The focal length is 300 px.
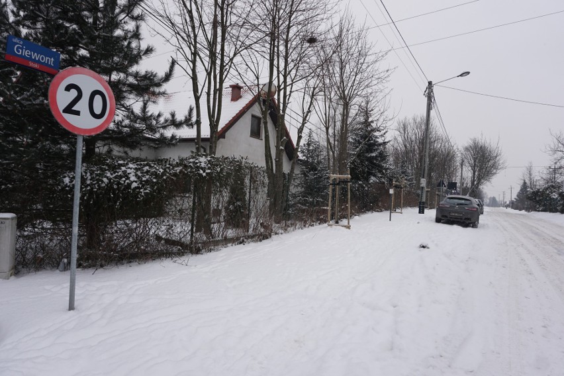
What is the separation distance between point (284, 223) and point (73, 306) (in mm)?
6814

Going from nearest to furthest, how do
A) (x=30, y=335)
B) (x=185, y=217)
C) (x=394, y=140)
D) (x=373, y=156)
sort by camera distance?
(x=30, y=335) → (x=185, y=217) → (x=373, y=156) → (x=394, y=140)

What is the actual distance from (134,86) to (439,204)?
13.5 meters

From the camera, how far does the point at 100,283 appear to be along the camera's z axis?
14.5 feet

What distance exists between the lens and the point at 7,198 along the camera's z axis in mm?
4680

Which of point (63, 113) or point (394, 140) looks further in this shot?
point (394, 140)

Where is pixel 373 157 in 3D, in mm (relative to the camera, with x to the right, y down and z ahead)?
(5709, -1917, 18438)

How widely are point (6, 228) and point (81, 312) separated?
2.09 m

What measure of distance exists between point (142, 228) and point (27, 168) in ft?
6.50

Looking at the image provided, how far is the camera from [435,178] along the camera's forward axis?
41.6 metres

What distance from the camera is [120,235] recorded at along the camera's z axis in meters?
5.14

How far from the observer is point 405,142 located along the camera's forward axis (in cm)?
3706

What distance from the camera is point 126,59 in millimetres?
5703

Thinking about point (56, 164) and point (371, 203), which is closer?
point (56, 164)

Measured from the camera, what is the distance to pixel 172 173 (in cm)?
559

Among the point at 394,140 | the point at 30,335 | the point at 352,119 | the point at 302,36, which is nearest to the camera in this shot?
the point at 30,335

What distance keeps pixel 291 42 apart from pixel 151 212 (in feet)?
27.0

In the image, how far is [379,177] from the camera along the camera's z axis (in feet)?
64.2

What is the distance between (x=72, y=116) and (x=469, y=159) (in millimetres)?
57010

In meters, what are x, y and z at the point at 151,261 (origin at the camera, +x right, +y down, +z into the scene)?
(-2.50, 1.41, 5.66)

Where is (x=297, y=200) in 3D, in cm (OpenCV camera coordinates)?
(65, 54, 1239)

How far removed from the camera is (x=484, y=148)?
47.0 meters

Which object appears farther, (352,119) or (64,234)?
(352,119)
